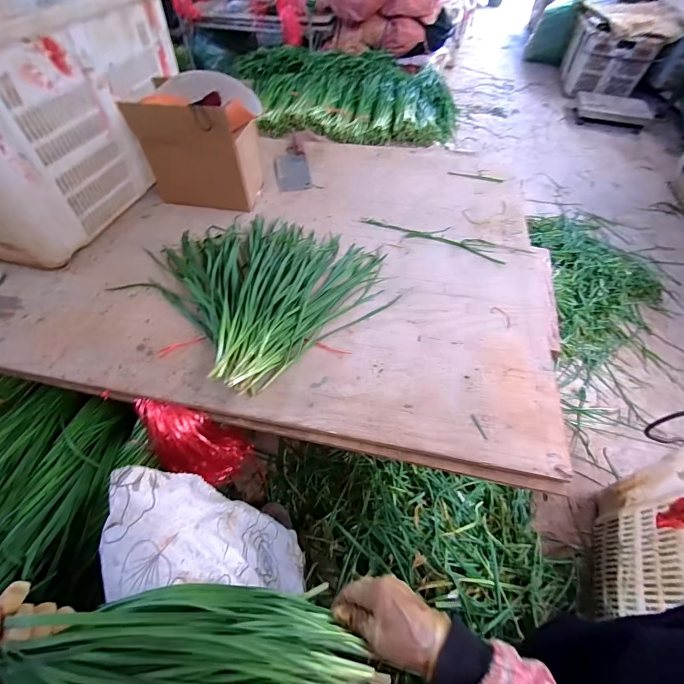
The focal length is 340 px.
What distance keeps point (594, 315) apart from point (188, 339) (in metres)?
1.20

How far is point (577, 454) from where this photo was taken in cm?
84.9

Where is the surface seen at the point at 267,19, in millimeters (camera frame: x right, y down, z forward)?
(-370, -1588, 1664)

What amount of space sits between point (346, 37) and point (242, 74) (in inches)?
25.38

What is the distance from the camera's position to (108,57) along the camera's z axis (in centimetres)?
64.4

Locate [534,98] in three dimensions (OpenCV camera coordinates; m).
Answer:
(1.228, -1.549, 2.148)

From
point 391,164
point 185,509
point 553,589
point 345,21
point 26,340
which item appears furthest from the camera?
point 345,21

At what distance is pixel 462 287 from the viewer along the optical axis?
0.66m

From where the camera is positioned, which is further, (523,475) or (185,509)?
(523,475)

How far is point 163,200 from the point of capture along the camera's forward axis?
827 mm

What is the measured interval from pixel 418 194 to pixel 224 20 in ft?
5.95

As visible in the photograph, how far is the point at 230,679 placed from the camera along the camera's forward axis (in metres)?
0.29

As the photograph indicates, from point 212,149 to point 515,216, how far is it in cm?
69.4

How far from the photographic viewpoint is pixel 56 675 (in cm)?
26.3

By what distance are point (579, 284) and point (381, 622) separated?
3.955ft

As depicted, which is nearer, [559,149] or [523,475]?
[523,475]

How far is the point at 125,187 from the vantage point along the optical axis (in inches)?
30.36

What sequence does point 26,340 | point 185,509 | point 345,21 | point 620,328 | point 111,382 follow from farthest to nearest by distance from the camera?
point 345,21 > point 620,328 > point 26,340 > point 111,382 > point 185,509

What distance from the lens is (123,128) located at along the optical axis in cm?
72.9

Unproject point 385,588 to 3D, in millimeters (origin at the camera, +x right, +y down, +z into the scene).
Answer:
(46, 258, 353)

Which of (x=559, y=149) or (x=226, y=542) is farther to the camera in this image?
(x=559, y=149)

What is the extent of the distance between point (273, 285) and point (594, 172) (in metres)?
2.01

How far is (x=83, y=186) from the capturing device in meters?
0.68
